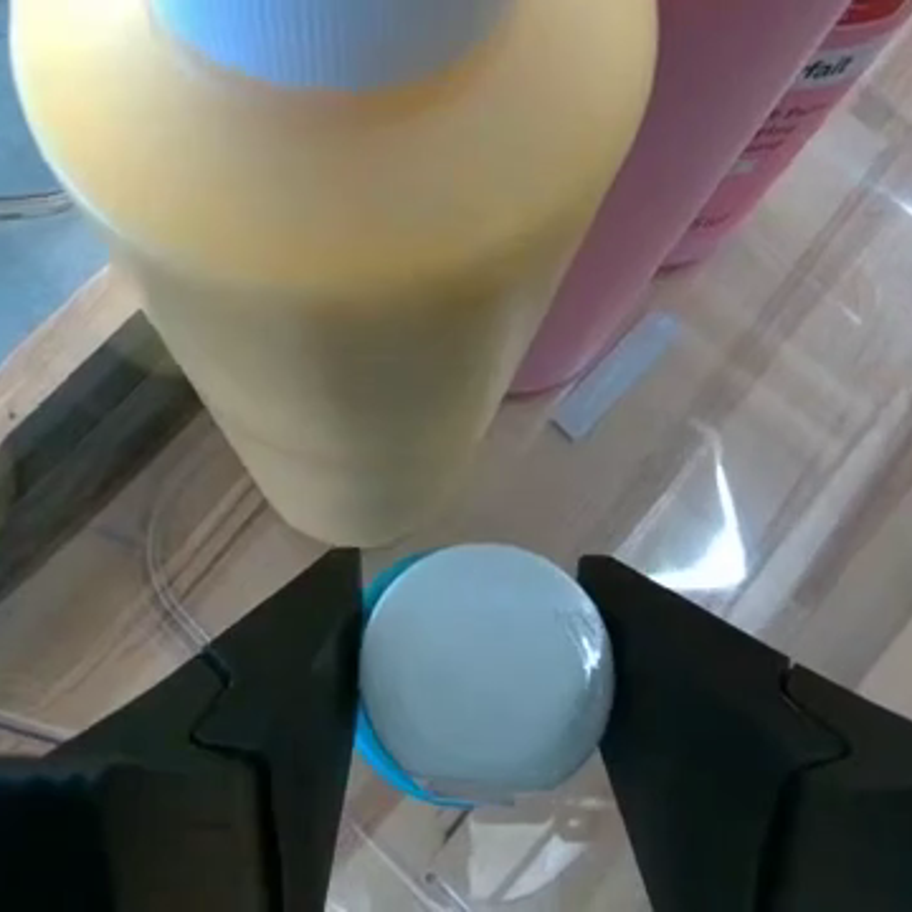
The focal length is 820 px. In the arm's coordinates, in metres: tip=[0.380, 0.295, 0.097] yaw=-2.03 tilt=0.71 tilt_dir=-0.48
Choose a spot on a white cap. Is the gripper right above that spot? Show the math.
White cap: at (485, 682)
Going straight down, the gripper lands at: (474, 606)
Offset right in the image ~ -0.002 m
Offset up in the image ~ -0.012 m
Image right, in the arm's axes = (cos(yaw), sin(yaw)) = (cos(-2.03), sin(-2.03)) = (-0.443, -0.896)
Image up, in the arm's axes = (-sin(yaw), cos(yaw)) = (0.896, -0.443)
Move = offset right * image right + offset up * image up = -0.002 * (-0.443, -0.896) + (-0.012) * (0.896, -0.443) = (-0.010, 0.007) m
New position = tip + move = (0.380, 0.295) + (-0.010, 0.007) = (0.370, 0.302) m
Distance to move = sqrt((-0.010)**2 + 0.007**2) = 0.012 m
Lined up (within 0.02 m)? 0.012 < 0.02, so yes
